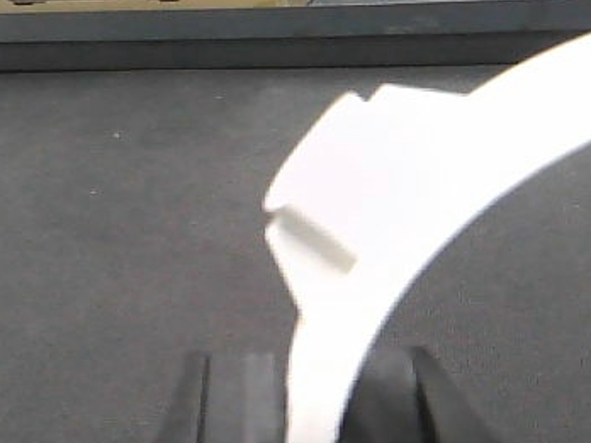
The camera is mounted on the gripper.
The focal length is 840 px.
1. What's the spatial distance between the point at column 585, row 246 and the point at column 0, row 267 (mm)?
474 mm
2. Do you think the point at column 107, row 280 or the point at column 61, row 150 is closer to the camera?
the point at column 107, row 280
3. What depth does the camera see the point at column 323, row 321 at (mm)?
94 mm
4. Estimate the distance between the camera and the point at column 559, row 170. Measure in mm.
695 mm
5. For this image, determine the depth of the point at column 561, row 335. Measure in mm.
577 mm
6. The point at column 585, row 246 is how far from the camera (mm)?
648 mm
7. Tell me the distance between the point at column 323, row 321 and the point at column 561, row 335. Measure in mm.
518 mm
8. How far is the point at column 559, row 170 located from the point at column 61, row 150 (mm)?
505 mm
